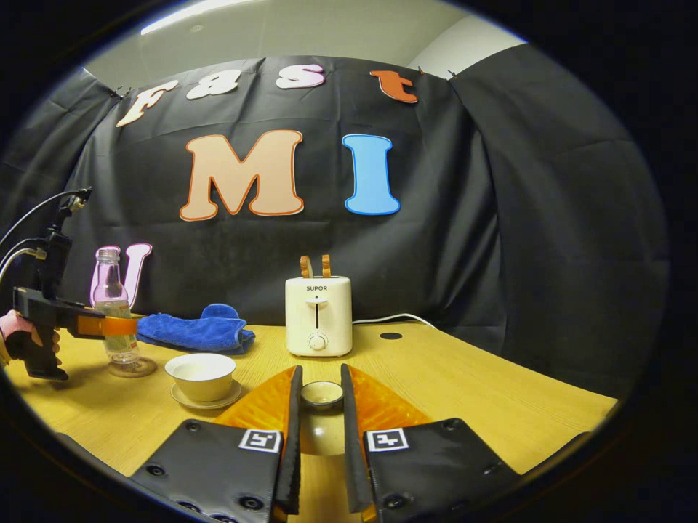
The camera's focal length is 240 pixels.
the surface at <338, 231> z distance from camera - 0.674 m
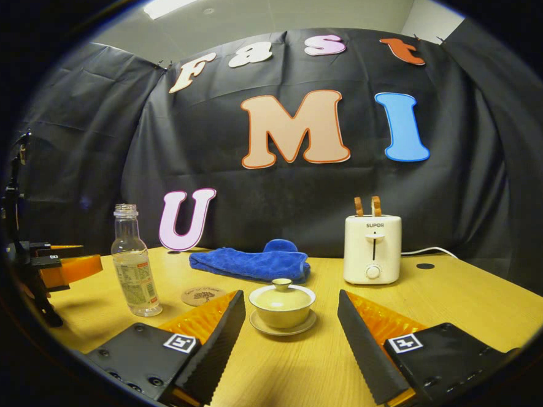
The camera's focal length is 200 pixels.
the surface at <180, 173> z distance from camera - 0.830 m
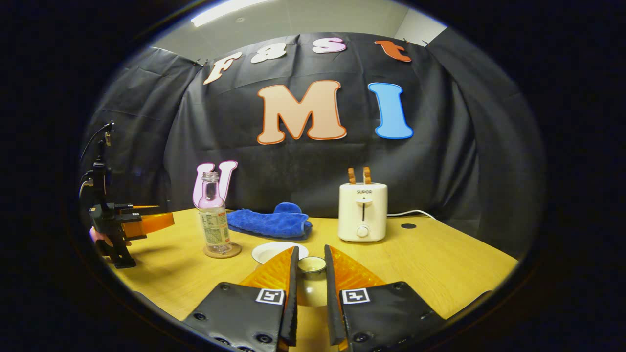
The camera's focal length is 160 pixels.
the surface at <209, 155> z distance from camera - 0.719 m
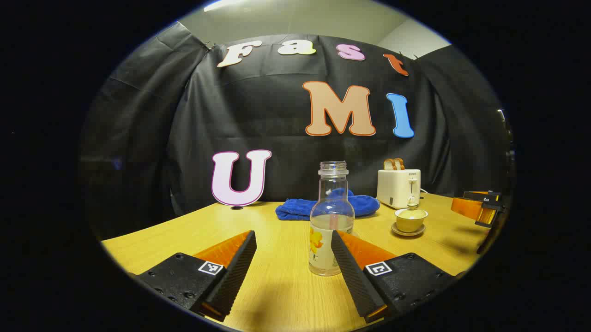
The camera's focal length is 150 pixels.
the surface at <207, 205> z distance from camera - 0.608 m
